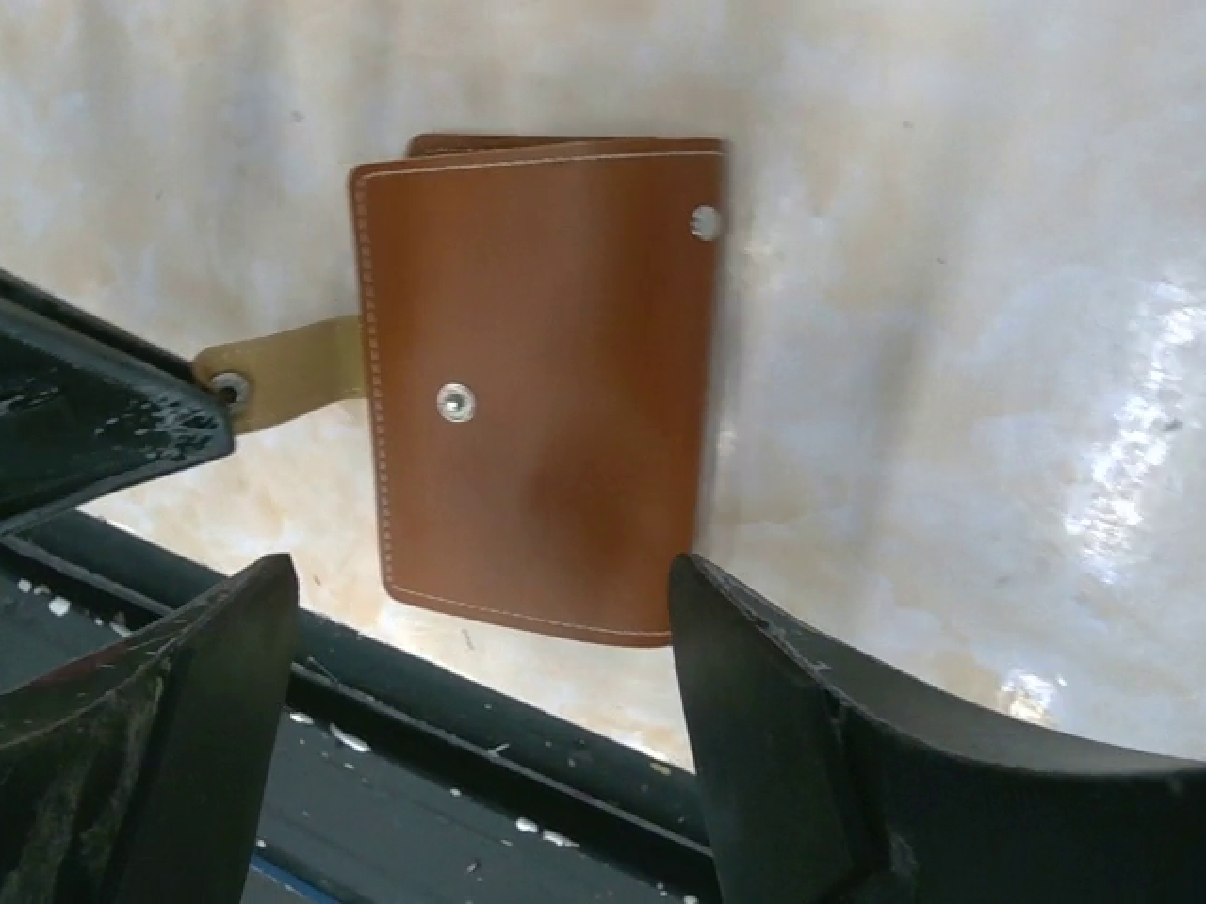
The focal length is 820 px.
Grasp planning: width of the brown leather card holder? Tell me briefly.
=> Approximately 7.5 cm.
Where along the depth axis is the brown leather card holder, counting from the camera? Tell me briefly.
=> About 16.0 cm.
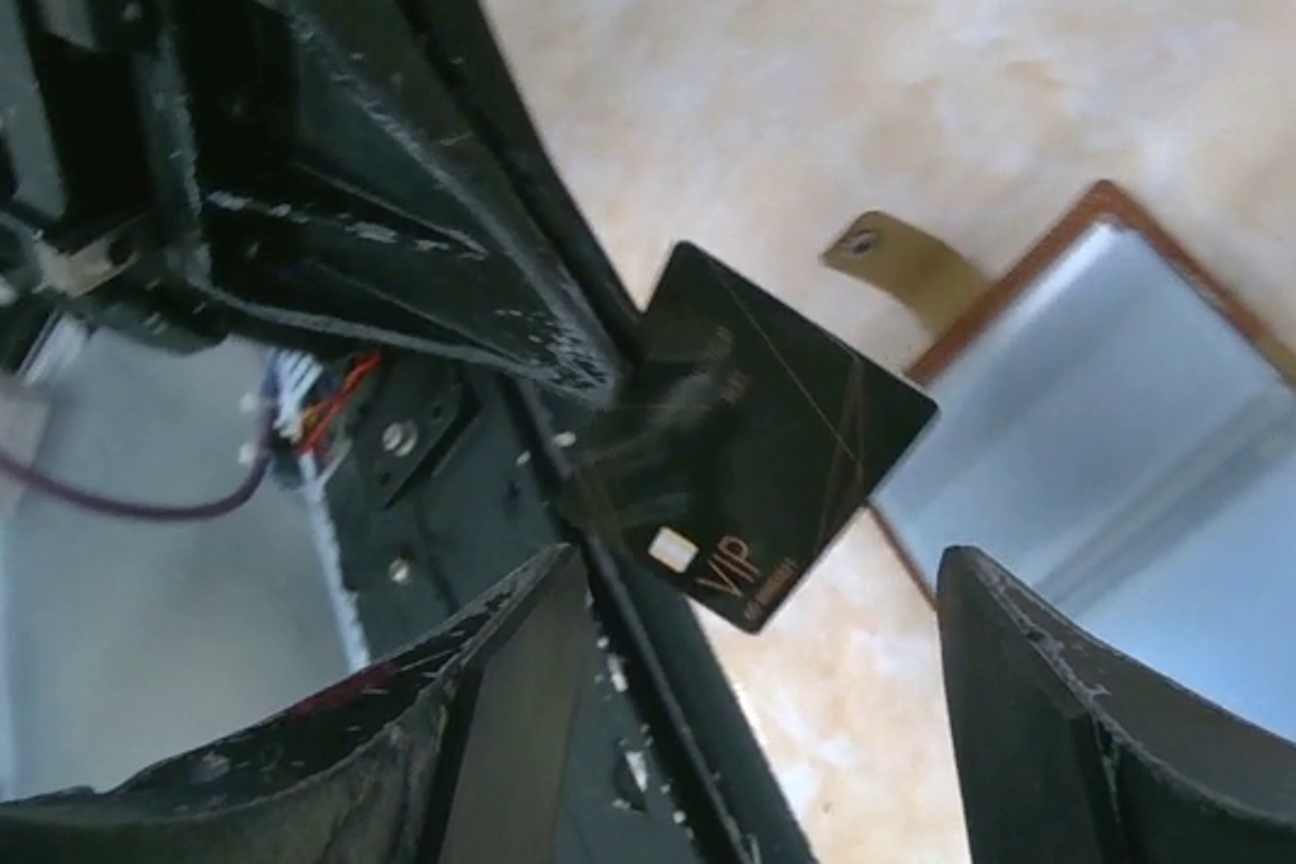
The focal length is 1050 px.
Grasp planning: width of the black VIP card? Tell me briefly.
=> Approximately 4.8 cm.
Where along the depth axis is the black VIP card, counting from the camera? Tell me briefly.
=> About 19.4 cm.
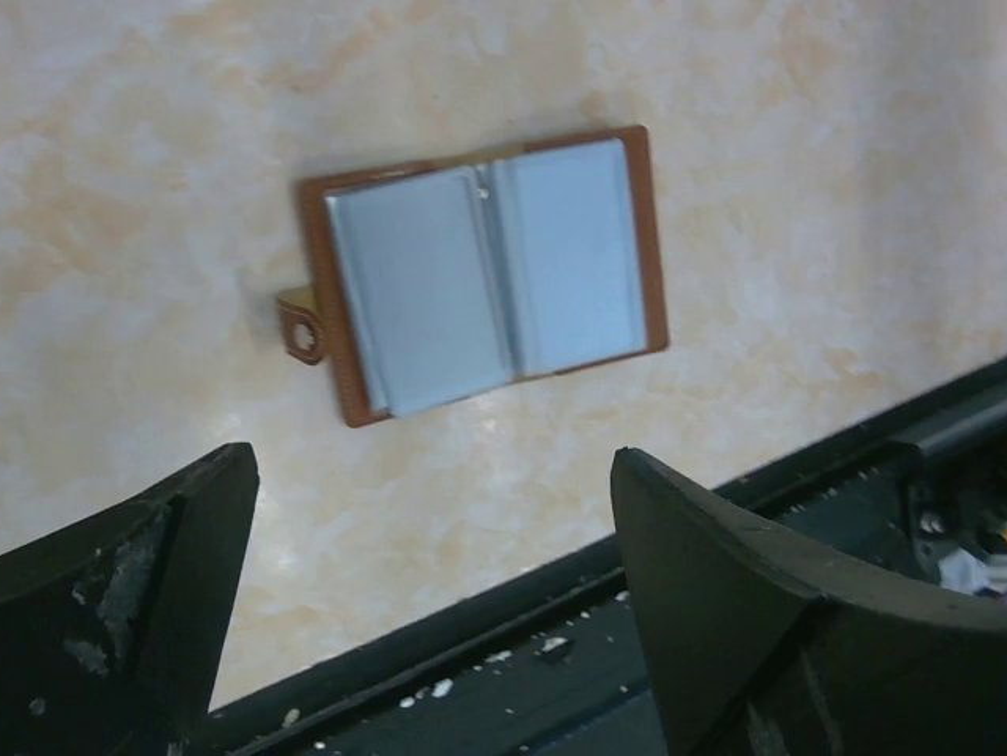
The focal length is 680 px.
Grasp planning: width of the card holder at pixel 483,251? Tell me briefly.
=> Approximately 10.0 cm.
Where along the depth axis is the card holder at pixel 483,251, counting from the camera? Tell me briefly.
=> About 29.0 cm.
